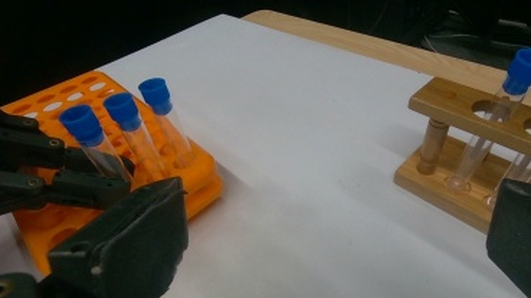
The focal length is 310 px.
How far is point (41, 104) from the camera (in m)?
0.314
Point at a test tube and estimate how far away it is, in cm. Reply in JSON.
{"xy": [79, 120], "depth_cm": 16.3}
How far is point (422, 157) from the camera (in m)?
0.243
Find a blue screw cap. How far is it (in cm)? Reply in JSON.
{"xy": [153, 87], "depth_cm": 19.1}
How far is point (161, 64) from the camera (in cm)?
46.6
